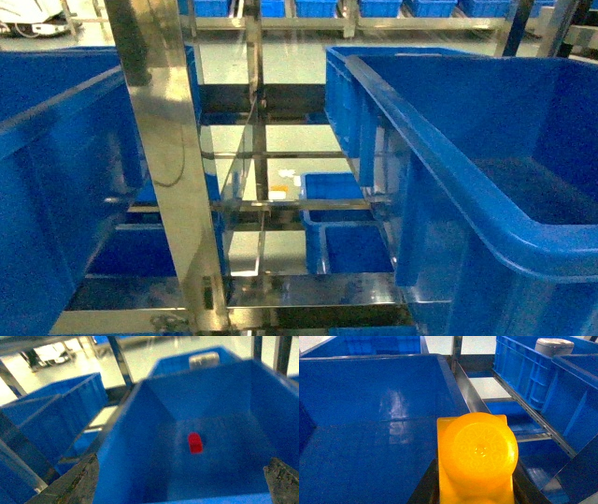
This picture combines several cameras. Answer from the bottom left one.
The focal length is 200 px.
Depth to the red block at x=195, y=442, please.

522 millimetres

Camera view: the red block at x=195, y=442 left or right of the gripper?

Right

